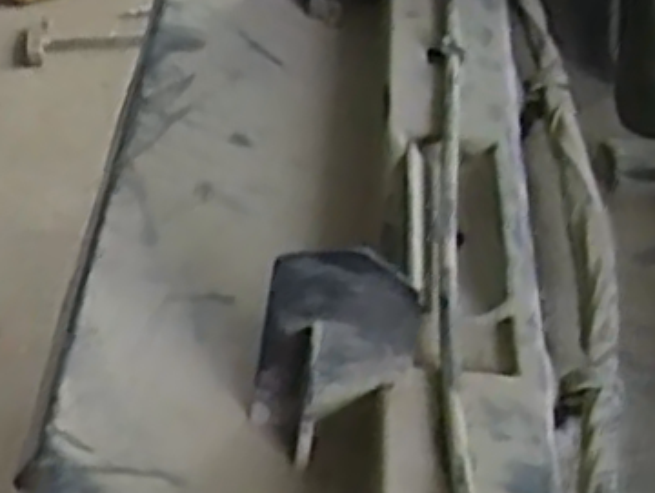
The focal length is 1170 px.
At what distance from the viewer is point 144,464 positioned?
25.8cm

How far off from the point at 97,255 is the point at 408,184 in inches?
3.29

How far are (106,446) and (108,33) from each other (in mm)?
1497

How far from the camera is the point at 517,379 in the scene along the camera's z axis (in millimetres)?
261

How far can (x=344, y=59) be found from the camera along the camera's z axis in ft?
1.218

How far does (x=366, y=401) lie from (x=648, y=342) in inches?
3.55

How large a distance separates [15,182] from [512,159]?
134.7cm

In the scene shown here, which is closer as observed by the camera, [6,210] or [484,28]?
[484,28]

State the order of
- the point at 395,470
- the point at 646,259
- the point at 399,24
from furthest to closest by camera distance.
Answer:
the point at 399,24 → the point at 646,259 → the point at 395,470

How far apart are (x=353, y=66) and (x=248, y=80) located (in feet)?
0.111

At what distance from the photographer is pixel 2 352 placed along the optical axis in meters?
1.329

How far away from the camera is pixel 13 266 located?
4.671 ft

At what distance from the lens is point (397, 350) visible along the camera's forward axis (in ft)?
0.824

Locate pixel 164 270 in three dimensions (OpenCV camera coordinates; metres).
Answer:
(-0.042, 0.006, 0.301)

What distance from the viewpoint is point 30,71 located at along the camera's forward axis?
5.409 feet

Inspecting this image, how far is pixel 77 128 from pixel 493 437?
4.746ft

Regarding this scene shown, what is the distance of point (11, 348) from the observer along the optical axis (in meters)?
1.330

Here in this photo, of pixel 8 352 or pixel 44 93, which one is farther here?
pixel 44 93

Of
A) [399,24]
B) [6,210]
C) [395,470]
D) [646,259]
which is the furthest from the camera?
[6,210]

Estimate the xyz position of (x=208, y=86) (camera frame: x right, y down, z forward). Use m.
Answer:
(-0.037, -0.049, 0.356)

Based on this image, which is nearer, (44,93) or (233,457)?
(233,457)

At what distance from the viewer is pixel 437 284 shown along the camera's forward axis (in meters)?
0.275

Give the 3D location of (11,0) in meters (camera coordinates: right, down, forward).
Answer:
(-0.481, -0.374, 1.760)
